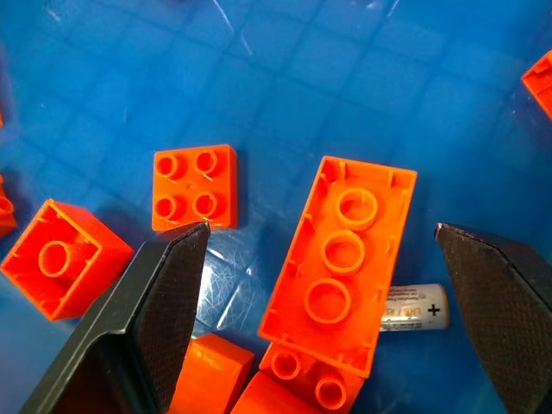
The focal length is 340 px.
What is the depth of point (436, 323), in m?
0.10
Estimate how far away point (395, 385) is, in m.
0.10
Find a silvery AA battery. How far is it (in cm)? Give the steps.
Position in the image: (417, 306)
Edge pixels: (413, 285), (415, 329)
Apparent span = sqrt((415 - 413)^2 + (329 - 285)^2) = 44 px
Actual span: about 1.3 cm
Depth = focal length * actual span / apparent span = 340 * 1.3 / 44 = 10.0 cm
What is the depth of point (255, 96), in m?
0.15
